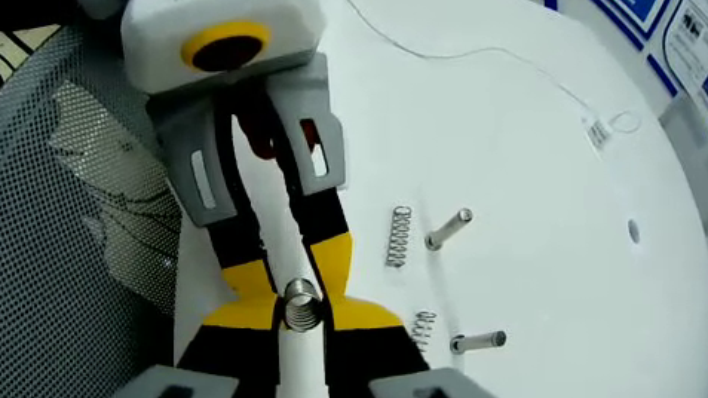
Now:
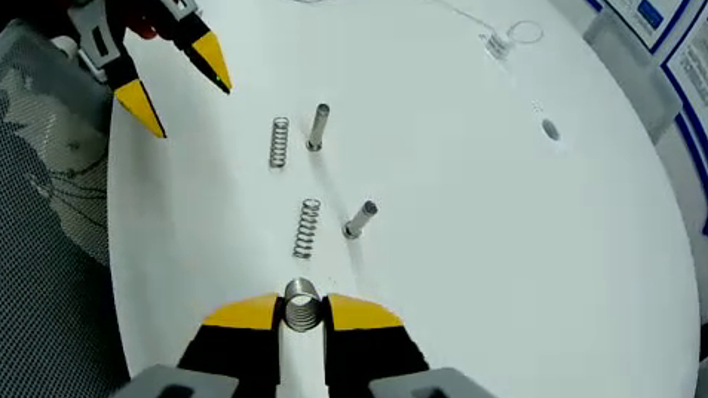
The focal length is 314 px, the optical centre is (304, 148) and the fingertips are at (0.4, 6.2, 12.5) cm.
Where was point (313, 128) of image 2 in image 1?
[442, 229]
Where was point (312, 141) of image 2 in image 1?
[433, 239]
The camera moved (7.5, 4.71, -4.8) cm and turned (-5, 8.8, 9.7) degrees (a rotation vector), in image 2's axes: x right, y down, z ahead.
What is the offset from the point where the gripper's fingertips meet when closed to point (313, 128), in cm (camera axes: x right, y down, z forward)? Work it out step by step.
Match in image 1: (442, 229)
Lens distortion: too large to triangulate
Depth ≈ 28.9 cm
Right of the camera = (x - centre x) × depth / focal length = (313 - 304) × 28.9 / 314 = 0.8 cm
Down from the camera = (y - centre y) × depth / focal length = (128 - 148) × 28.9 / 314 = -1.8 cm
Offset = (right, down, depth) - fingertips = (0.8, -1.8, 28.9) - (0.4, 6.2, 12.5) = (0.4, -8.0, 16.4) cm
Between the fingers? no
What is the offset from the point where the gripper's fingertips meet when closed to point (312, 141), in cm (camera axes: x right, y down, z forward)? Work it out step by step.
Match in image 1: (433, 239)
Lens distortion: too large to triangulate
Depth ≈ 30.6 cm
Right of the camera = (x - centre x) × depth / focal length = (312 - 304) × 30.6 / 314 = 0.8 cm
Down from the camera = (y - centre y) × depth / focal length = (141 - 148) × 30.6 / 314 = -0.7 cm
Offset = (right, down, depth) - fingertips = (0.8, -0.7, 30.6) - (0.4, 6.2, 12.5) = (0.4, -6.9, 18.1) cm
Between the fingers? no
